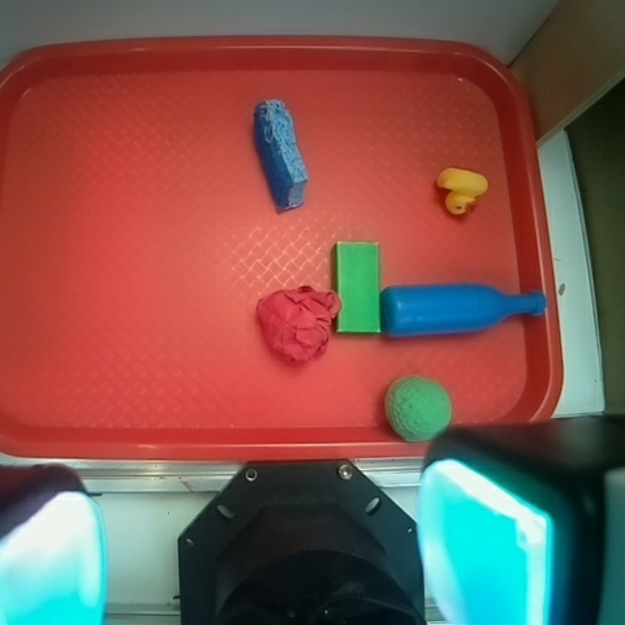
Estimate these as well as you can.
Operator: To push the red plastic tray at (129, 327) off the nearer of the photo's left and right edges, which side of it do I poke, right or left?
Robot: Right
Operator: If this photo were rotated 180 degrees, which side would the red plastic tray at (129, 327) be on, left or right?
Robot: Right
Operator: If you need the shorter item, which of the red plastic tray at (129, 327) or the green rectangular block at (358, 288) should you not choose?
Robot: The red plastic tray
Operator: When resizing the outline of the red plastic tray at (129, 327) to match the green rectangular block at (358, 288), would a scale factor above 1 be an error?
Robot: Yes
